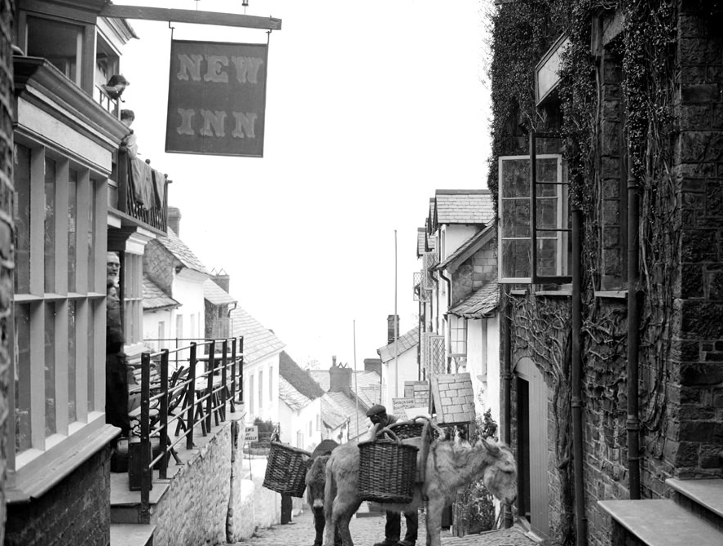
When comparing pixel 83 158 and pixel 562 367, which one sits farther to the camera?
pixel 562 367

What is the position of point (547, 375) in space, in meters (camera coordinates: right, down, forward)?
(2.28, 1.25, 10.62)

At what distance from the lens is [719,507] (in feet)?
18.5

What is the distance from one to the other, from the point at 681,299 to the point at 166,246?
19.4 m

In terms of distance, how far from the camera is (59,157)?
5136 millimetres

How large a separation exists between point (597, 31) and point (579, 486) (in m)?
4.72

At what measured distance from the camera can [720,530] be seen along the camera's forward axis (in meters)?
5.67

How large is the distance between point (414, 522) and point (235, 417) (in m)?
4.92

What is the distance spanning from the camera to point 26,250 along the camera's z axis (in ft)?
15.3

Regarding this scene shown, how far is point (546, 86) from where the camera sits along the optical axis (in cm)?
1055

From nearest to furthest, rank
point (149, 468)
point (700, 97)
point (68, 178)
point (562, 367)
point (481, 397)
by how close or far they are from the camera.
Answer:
point (68, 178)
point (700, 97)
point (149, 468)
point (562, 367)
point (481, 397)

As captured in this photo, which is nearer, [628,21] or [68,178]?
[68,178]

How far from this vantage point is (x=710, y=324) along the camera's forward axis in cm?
644

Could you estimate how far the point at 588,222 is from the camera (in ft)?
29.3

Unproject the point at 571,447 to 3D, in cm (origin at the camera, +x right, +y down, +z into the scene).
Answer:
(235, 195, 968)

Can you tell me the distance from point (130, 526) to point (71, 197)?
11.4ft

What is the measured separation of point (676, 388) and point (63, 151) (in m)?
4.64

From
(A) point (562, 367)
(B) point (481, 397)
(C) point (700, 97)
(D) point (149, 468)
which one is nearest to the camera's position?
(C) point (700, 97)

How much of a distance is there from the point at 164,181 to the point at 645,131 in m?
9.25

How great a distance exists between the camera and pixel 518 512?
43.2ft

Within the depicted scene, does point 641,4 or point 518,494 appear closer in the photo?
point 641,4

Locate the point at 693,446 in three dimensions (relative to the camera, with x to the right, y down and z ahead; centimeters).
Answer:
(248, 129, 647)

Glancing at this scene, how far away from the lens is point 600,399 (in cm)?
863
